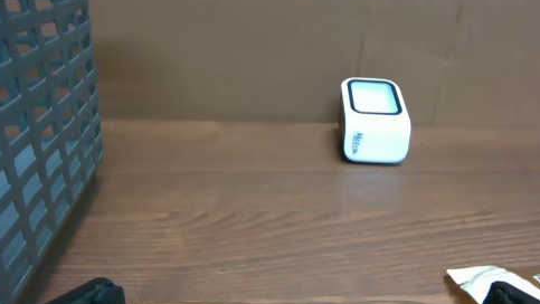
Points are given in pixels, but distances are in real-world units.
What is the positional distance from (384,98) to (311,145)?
12.6cm

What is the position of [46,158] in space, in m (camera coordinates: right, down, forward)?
(-0.166, 0.005, 0.282)

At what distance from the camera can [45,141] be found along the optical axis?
0.928ft

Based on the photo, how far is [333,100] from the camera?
0.615 m

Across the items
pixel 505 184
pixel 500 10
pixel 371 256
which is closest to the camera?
pixel 371 256

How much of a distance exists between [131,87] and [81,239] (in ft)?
1.038

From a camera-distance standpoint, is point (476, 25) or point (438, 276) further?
point (476, 25)

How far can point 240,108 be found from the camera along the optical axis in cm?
62.5

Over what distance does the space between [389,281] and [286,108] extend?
0.372 meters

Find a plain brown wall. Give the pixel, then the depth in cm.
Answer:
[250, 37], 57.4 cm

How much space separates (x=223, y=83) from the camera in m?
0.606

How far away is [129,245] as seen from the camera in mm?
354

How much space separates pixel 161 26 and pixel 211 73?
0.323 feet

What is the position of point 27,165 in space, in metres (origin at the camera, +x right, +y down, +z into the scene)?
(-0.163, 0.010, 0.256)

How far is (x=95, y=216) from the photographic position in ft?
1.288

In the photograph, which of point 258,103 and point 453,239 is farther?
point 258,103

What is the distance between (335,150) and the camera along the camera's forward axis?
21.12 inches

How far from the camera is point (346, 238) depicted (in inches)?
14.29
